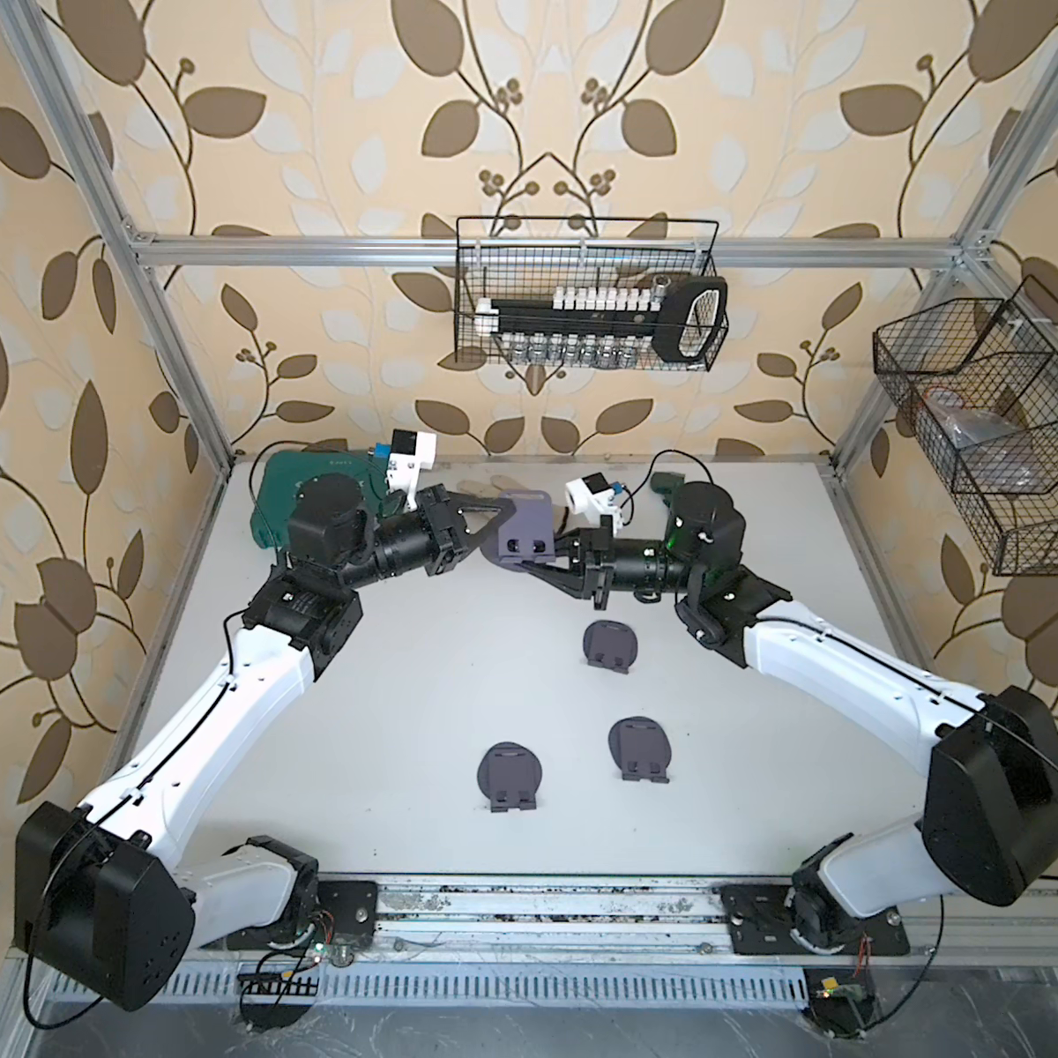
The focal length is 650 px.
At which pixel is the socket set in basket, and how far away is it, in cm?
(680, 318), 84.0 cm
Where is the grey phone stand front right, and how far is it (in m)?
(638, 746), 0.880 m
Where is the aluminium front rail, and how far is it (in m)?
(411, 923), 0.771 m
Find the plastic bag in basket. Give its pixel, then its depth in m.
(996, 453), 0.713 m
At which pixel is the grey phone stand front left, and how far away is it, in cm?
(509, 775), 85.5 cm
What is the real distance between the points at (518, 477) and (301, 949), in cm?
78.7
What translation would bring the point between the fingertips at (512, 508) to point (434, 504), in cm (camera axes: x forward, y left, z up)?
-6.9, 7.6, 0.2
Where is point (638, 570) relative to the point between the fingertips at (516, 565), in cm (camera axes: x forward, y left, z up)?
-3.8, -12.4, -0.3
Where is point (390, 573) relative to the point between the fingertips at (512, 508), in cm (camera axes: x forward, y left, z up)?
-5.7, 11.9, -6.4
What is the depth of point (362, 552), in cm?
57.7
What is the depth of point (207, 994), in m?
0.714
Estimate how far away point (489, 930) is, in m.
0.753
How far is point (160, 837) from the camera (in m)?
0.412
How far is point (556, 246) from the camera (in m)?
0.915
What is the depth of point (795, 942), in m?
0.736
